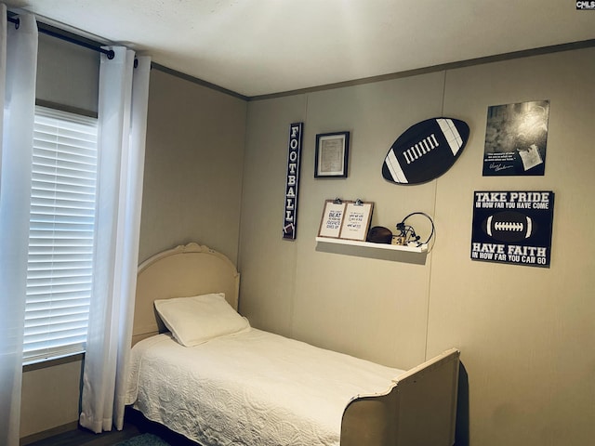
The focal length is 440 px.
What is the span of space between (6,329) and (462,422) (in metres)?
2.61

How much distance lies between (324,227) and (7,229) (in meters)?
1.96

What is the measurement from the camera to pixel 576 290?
2303 mm

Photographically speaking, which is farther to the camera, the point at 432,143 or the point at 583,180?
the point at 432,143

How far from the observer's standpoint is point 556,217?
237 centimetres

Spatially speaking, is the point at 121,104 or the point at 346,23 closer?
the point at 346,23

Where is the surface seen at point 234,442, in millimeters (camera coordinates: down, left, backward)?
(1161, 331, -2318)

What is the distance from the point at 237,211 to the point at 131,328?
1.37 metres

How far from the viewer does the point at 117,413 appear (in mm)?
2799

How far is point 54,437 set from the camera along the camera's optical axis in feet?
8.75

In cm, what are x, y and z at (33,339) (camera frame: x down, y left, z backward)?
(68, 154, -256)

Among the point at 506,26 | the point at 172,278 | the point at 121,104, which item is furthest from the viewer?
the point at 172,278

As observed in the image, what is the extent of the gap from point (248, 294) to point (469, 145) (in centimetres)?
210

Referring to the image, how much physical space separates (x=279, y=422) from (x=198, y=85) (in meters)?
2.47

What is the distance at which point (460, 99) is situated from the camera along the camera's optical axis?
2705mm

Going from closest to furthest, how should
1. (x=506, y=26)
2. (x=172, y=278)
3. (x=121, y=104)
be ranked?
(x=506, y=26) < (x=121, y=104) < (x=172, y=278)

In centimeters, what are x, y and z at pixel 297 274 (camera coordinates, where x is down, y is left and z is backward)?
(40, 0, -344)

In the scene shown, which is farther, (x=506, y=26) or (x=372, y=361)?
(x=372, y=361)

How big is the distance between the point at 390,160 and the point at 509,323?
1.25 meters

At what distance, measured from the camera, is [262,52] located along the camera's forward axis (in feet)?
8.95

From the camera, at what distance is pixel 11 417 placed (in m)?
2.32

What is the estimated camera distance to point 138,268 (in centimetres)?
300

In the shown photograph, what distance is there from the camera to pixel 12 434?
2324mm
